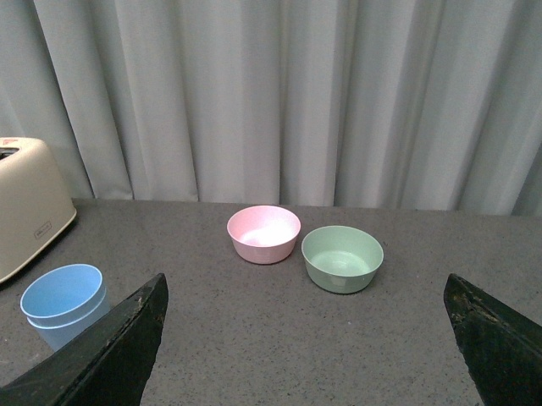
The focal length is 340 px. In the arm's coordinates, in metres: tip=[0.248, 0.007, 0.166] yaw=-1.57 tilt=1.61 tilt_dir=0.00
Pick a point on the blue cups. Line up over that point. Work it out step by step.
Blue cups: at (64, 303)
Where the gripper would land: below the image
Offset right in the image ~ -0.252 m
Offset up in the image ~ 0.209 m
Image right, in the arm's axes = (cos(yaw), sin(yaw)) = (cos(-1.57), sin(-1.57)) = (0.001, -1.000)
Image up, in the arm's axes = (-sin(yaw), cos(yaw)) = (1.000, 0.001)
Move = offset right * image right + offset up * image up = -0.252 * (0.001, -1.000) + 0.209 * (1.000, 0.001) = (0.209, 0.252) m
Target = tip + move = (0.248, 0.007) + (0.209, 0.252) = (0.457, 0.259) m
Distance to move = sqrt(0.209**2 + 0.252**2) = 0.327 m
Lined up before the move (within 0.02 m)? 0.327 >= 0.02, so no
